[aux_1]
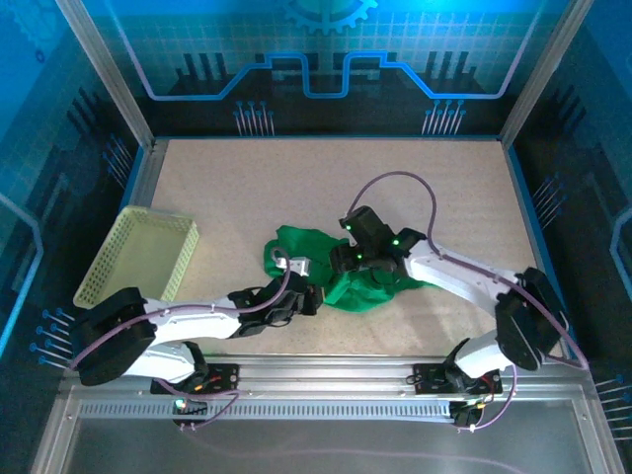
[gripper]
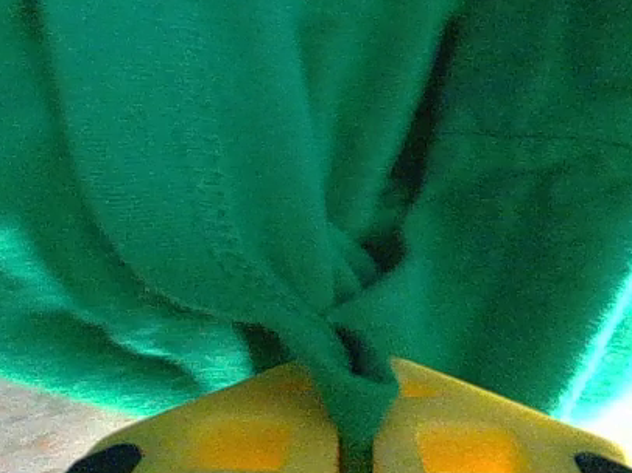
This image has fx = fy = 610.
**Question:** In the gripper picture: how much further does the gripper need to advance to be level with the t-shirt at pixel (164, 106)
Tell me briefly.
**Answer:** About 0.029 metres along the axis.

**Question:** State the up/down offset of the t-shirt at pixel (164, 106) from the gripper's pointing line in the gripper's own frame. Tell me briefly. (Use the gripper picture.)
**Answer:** Estimate: 0.035 metres up.

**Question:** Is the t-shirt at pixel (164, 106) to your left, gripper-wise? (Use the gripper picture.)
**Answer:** yes

